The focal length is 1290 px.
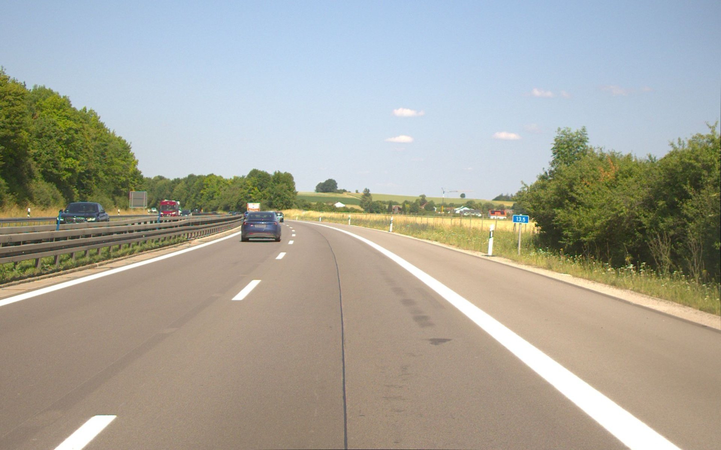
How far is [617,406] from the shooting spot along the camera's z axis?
1004 centimetres

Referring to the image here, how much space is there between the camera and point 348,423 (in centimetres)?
914

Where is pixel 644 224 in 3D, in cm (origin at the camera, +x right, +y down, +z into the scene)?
(720, 11, 3228)

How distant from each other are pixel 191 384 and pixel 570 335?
19.7ft

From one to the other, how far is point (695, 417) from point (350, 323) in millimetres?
8131

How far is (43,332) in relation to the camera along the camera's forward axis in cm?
1553

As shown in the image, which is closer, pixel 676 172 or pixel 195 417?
pixel 195 417

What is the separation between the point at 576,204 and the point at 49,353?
29597 mm

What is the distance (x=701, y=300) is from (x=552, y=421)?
13443mm

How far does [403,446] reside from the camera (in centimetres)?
823

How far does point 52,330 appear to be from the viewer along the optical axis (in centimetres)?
1576

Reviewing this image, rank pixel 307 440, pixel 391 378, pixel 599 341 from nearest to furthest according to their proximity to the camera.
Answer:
1. pixel 307 440
2. pixel 391 378
3. pixel 599 341

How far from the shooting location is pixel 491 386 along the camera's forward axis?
433 inches

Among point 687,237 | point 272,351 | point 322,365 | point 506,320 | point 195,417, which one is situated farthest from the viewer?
point 687,237

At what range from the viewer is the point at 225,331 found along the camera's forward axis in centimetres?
1570

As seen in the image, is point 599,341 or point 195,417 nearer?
point 195,417

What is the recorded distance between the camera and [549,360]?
13.0 metres

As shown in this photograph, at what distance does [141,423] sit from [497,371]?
4138 mm

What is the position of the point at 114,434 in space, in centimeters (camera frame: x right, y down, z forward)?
(-163, 142, 862)

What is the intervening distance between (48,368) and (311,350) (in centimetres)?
287

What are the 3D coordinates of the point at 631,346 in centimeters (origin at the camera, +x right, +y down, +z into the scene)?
(306, 140, 1439)

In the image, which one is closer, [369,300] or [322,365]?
[322,365]

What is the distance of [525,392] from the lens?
10788mm
